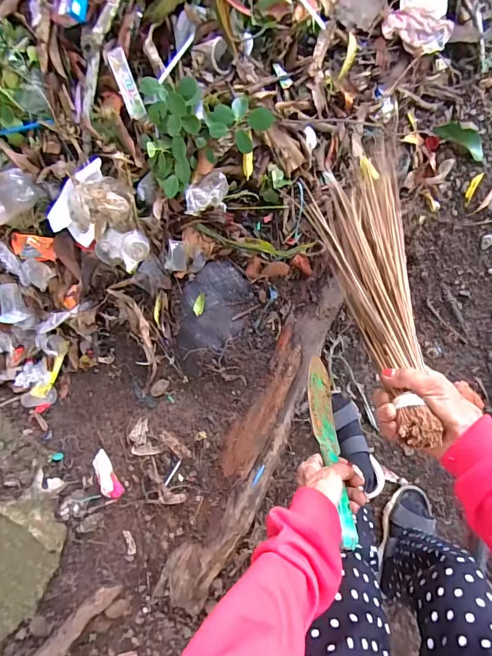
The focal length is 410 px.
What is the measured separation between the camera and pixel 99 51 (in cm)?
86.9

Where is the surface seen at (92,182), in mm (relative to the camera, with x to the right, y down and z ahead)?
(-336, -318, 900)

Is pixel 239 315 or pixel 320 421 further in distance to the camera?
pixel 239 315

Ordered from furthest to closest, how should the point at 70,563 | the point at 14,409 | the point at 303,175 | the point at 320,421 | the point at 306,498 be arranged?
the point at 14,409 > the point at 70,563 > the point at 303,175 > the point at 320,421 > the point at 306,498

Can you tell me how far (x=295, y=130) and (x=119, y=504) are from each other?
944mm

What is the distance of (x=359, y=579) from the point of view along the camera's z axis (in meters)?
0.536

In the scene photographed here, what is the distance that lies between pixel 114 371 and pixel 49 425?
241 mm

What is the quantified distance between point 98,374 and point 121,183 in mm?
502

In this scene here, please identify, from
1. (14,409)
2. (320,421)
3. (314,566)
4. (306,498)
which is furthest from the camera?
(14,409)

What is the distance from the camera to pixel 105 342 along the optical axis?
3.593 feet

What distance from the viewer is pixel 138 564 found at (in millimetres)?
979

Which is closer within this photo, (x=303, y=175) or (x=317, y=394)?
(x=317, y=394)

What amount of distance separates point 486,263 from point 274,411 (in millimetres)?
576

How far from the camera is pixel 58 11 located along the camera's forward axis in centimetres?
88.6

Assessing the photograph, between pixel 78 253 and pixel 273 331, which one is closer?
pixel 273 331

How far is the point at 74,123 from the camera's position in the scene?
0.932m

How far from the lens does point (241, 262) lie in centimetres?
93.8

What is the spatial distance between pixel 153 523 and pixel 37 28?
3.767ft

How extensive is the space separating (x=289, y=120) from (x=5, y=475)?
42.52 inches

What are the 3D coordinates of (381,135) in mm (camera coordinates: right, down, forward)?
(291, -415, 888)

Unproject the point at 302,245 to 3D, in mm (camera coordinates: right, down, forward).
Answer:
(126, -185, 922)

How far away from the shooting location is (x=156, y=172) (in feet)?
2.925

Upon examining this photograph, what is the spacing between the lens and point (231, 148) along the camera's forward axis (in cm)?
87.5
